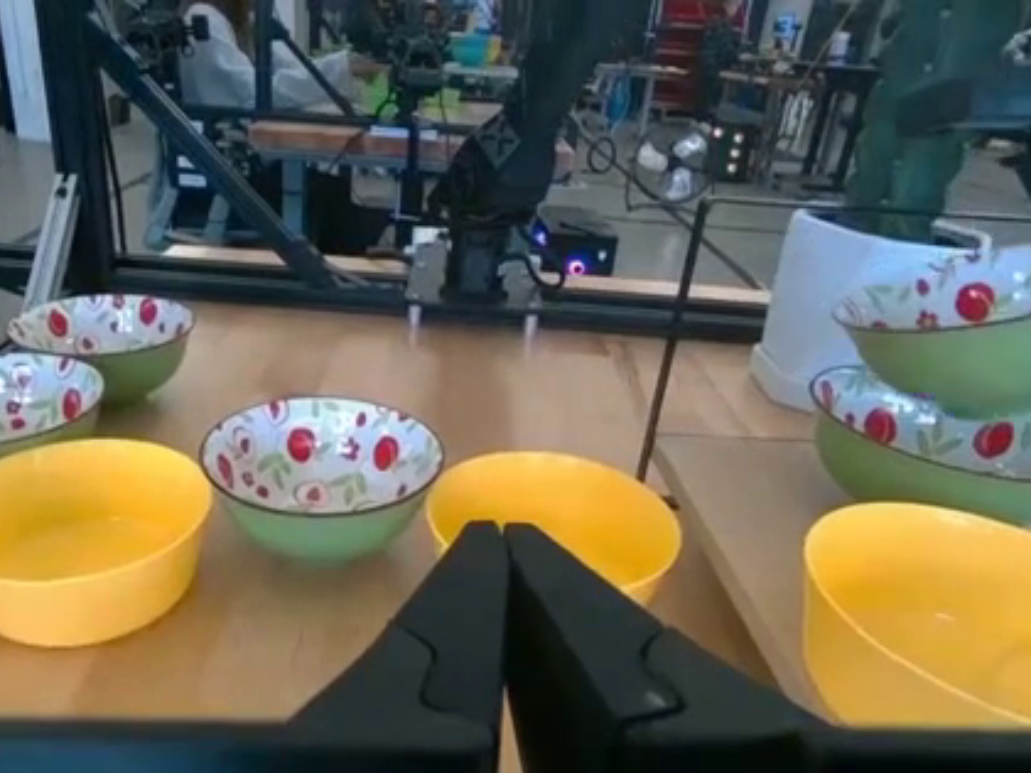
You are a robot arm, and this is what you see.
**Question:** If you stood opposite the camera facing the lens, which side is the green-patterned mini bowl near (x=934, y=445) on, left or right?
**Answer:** left

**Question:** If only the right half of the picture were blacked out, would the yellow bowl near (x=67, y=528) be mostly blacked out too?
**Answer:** no

